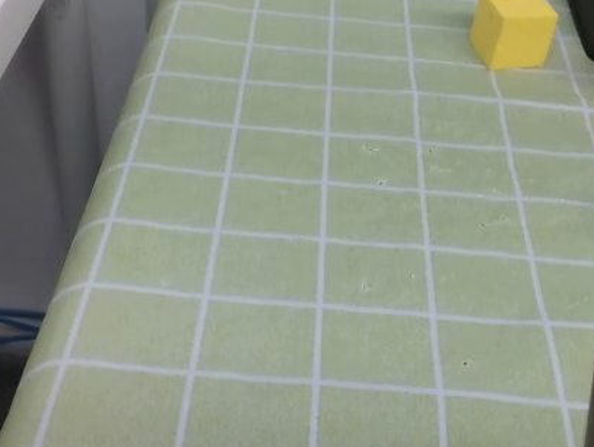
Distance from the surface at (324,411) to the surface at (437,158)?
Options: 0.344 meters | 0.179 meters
0.179 meters
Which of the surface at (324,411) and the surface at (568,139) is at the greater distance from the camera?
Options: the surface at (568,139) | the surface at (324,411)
the surface at (568,139)
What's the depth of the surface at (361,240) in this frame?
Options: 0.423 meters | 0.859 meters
0.423 meters
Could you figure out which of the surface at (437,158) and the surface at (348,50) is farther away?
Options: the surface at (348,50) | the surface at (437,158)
the surface at (348,50)
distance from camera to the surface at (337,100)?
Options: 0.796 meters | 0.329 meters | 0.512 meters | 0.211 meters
0.512 meters
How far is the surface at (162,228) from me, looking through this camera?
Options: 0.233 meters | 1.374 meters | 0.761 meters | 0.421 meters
0.421 meters
